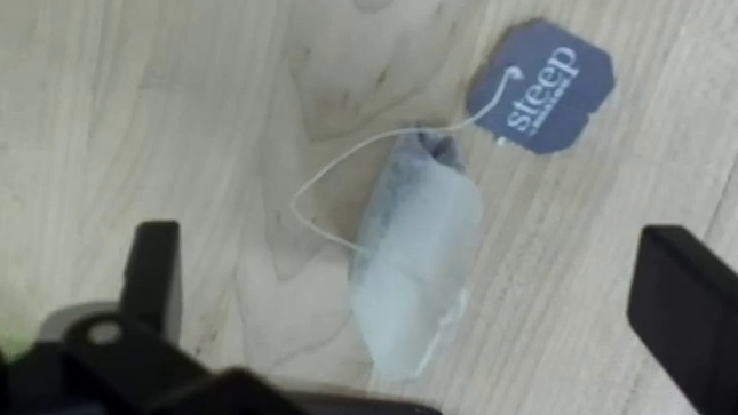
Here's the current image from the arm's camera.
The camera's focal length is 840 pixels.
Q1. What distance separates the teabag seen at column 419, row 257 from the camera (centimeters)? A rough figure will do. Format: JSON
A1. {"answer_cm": 18}

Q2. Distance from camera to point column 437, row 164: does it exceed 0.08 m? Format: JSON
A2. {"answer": true}

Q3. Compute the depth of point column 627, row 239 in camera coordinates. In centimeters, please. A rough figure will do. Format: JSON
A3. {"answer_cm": 22}

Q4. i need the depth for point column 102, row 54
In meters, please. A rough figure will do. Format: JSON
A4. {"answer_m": 0.19}

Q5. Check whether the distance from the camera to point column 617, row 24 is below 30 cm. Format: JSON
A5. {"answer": true}

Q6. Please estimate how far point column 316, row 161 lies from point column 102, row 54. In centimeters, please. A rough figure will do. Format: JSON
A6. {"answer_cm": 6}

